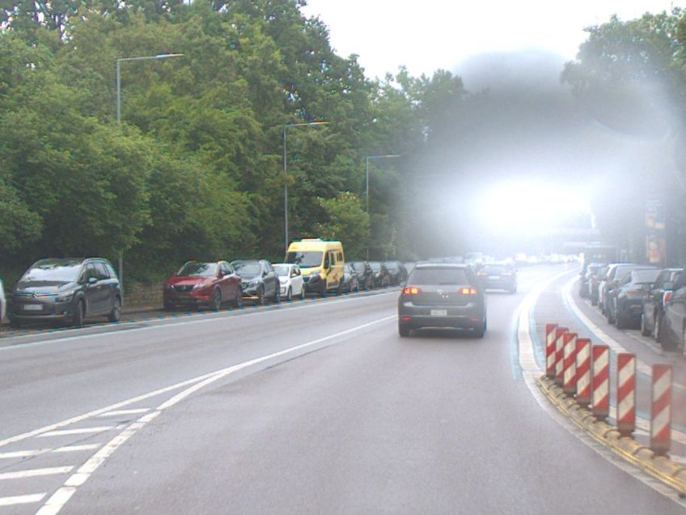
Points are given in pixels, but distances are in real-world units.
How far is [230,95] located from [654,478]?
54529mm

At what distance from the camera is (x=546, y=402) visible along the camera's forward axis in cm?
1351

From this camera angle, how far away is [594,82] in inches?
2514

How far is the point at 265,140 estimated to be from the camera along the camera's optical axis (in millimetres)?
62350

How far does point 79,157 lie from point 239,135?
20.1 meters

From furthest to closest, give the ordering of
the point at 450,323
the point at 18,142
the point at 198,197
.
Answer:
1. the point at 198,197
2. the point at 18,142
3. the point at 450,323

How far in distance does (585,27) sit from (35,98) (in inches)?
1340

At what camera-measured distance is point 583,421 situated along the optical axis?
1207 centimetres

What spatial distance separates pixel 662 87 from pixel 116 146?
106 ft

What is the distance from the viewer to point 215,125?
57.1 meters

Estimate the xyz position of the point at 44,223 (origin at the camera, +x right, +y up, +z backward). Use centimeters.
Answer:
(-843, 90, -3744)

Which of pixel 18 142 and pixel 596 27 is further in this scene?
pixel 596 27

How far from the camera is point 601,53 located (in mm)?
66519

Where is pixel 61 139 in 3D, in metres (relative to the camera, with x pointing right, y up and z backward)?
(-8.15, 3.26, -38.30)

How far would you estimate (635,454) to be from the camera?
9.70 meters

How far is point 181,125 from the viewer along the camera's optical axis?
56560mm

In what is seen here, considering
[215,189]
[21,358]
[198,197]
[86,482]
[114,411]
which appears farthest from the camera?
[215,189]

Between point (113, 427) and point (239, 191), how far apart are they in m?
45.9

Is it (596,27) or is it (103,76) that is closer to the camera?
(103,76)

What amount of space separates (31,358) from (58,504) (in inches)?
523

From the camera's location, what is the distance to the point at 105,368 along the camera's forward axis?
726 inches

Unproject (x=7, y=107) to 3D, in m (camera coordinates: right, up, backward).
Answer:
(-10.39, 4.44, -41.01)

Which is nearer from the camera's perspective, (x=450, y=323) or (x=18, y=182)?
(x=450, y=323)
